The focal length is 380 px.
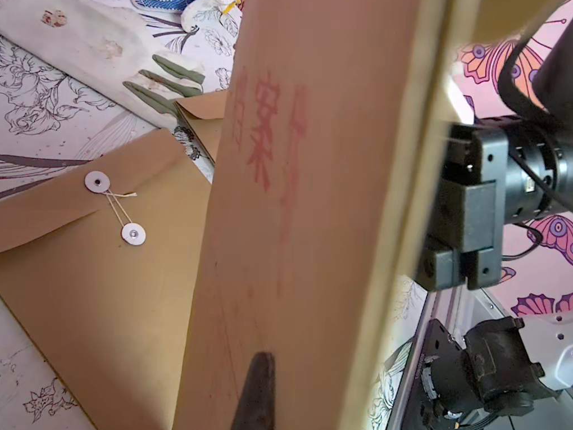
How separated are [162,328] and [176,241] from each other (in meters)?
0.09

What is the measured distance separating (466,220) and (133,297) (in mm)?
309

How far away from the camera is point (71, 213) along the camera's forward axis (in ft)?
1.19

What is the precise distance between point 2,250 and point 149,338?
140mm

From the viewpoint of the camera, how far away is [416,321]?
2.008 feet

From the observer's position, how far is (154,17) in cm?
56.9

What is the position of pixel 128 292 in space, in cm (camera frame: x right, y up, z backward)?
(-14.9, -6.5, -36.4)

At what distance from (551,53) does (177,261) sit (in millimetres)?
356

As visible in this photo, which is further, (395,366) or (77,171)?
(395,366)

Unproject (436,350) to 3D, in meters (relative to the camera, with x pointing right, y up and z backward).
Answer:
(0.216, -0.178, -0.583)

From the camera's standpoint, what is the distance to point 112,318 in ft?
1.14

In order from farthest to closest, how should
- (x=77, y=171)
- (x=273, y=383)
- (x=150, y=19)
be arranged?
(x=150, y=19), (x=77, y=171), (x=273, y=383)

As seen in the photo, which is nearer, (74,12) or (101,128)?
(101,128)

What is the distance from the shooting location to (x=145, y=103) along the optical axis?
47.1 centimetres

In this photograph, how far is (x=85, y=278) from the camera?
347 mm

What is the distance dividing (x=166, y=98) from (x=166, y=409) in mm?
343

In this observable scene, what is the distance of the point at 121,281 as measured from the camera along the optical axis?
14.35 inches

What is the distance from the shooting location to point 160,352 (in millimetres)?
360

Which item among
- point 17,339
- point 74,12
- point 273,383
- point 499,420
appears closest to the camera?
point 273,383

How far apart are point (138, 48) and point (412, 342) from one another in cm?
55.6

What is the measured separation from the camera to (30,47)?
0.41m

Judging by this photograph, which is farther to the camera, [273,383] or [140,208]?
[140,208]

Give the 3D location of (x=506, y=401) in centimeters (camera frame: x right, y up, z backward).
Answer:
(24.3, -18.9, -45.6)
